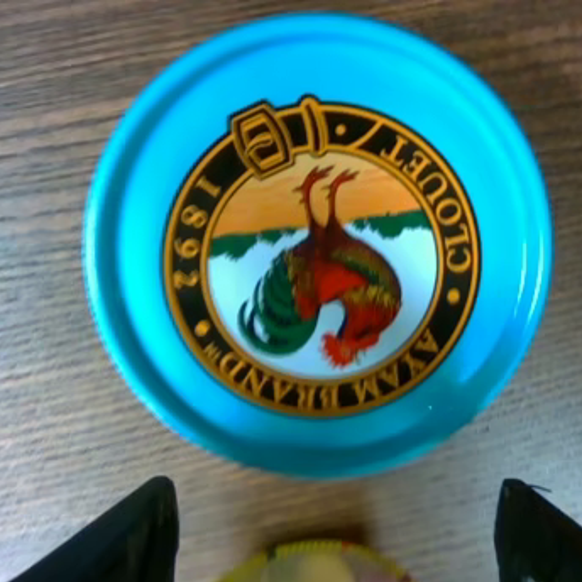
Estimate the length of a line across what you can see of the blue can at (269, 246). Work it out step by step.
Actual size: about 7.1 cm
Opposite edges: (83, 246), (550, 246)
Size in the image = 550 - 83 = 467 px
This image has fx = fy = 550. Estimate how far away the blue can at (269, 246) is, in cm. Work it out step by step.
Distance from the camera = focal length * actual size / size in the image = 550 * 7.1 / 467 = 8.4 cm
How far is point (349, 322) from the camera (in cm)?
8.8
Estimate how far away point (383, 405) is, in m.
0.09
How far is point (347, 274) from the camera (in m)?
0.09
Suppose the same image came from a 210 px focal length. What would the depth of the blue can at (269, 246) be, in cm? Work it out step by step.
Distance from the camera = focal length * actual size / size in the image = 210 * 7.1 / 467 = 3.2 cm
